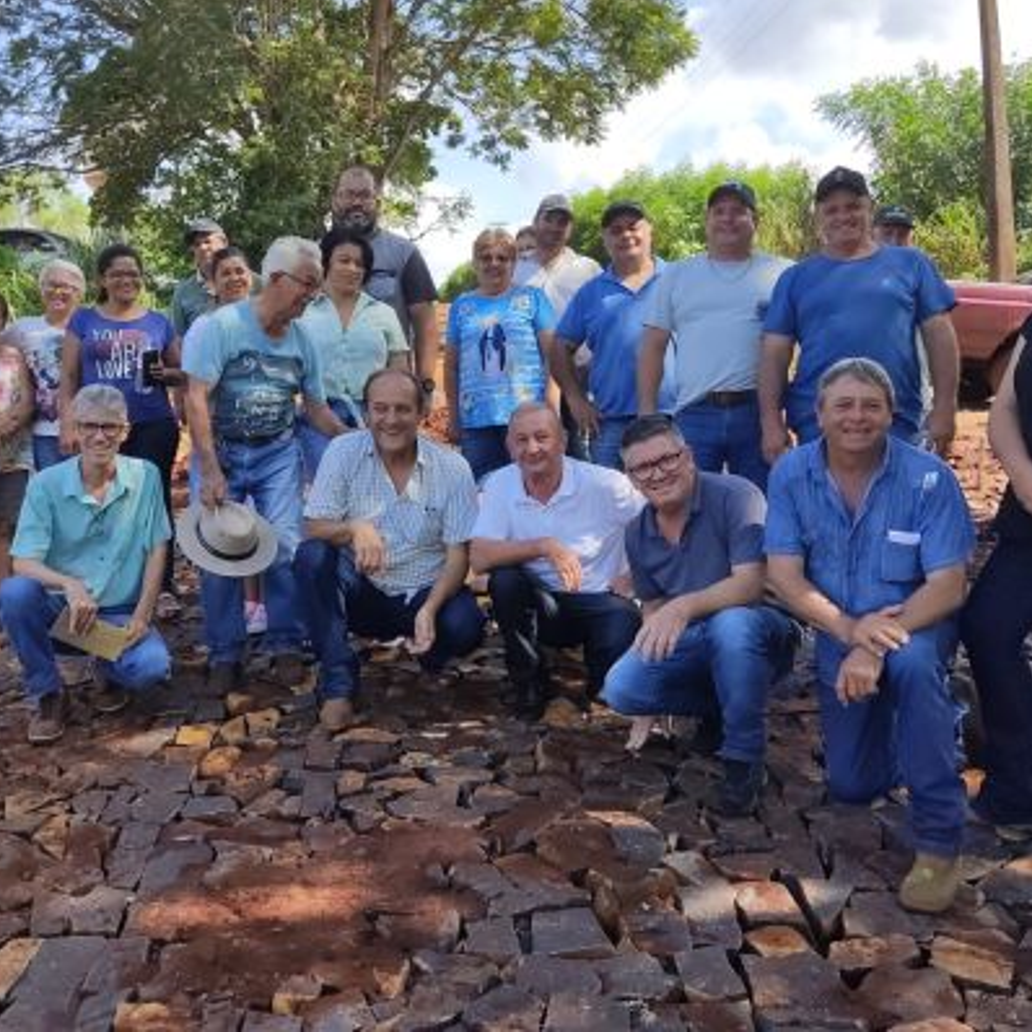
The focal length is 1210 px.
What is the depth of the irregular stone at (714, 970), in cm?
263.3
